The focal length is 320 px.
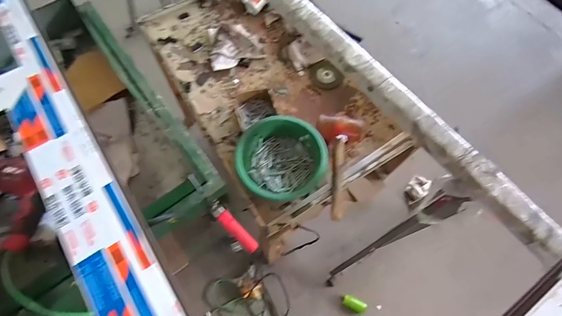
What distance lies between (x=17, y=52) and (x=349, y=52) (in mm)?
683

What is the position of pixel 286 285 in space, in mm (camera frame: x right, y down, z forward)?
(24, 518, 1282)

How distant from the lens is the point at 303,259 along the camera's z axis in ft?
4.553

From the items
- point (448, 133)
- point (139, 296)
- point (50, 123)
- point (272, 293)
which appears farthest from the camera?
point (272, 293)

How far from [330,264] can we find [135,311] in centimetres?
105.1

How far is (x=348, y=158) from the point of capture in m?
0.896

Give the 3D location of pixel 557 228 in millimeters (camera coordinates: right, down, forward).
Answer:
(503, 128, 577)

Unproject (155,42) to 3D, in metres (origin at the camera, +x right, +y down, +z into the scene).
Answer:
(-0.406, -0.374, 1.025)

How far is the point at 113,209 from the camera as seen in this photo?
501mm

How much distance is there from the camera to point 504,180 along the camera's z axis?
60.4 cm

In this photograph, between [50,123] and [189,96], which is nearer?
[50,123]

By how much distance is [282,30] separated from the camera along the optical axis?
1.065m

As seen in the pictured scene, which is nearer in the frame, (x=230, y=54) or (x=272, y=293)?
(x=230, y=54)

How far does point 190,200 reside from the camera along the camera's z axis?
690 millimetres

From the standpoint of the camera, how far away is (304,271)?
138.9 cm

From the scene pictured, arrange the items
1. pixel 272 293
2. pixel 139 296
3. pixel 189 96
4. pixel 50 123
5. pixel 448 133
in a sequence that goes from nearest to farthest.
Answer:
pixel 139 296
pixel 50 123
pixel 448 133
pixel 189 96
pixel 272 293

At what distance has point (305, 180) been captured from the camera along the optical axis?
2.716 feet

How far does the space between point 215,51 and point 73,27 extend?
1.338ft

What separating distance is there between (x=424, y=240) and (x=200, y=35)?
0.996 metres

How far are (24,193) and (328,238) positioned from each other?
107.1 centimetres

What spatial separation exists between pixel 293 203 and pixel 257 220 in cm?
10.8

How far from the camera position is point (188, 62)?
1.018 m

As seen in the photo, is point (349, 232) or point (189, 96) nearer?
point (189, 96)
